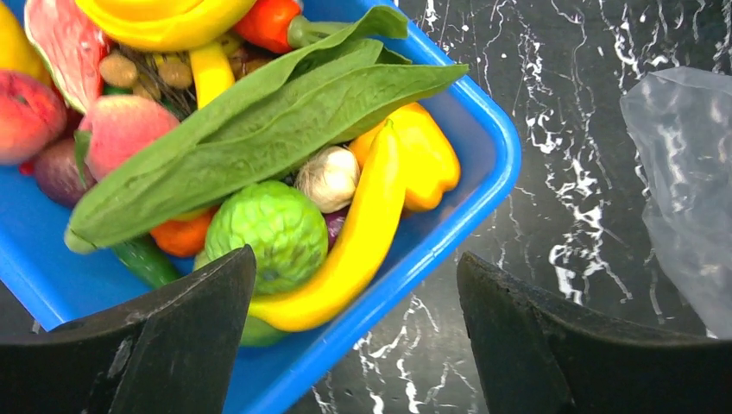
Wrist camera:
Would the hand remain short of the blue basket at (x=67, y=285) following a 20 millimetres forward move along its axis? Return a boolean.
true
What is the lateral distance, with direction, from the gripper tips to the blue basket at (x=67, y=285) (millimeters)?
Roughly 191 millimetres left for the blue basket at (x=67, y=285).
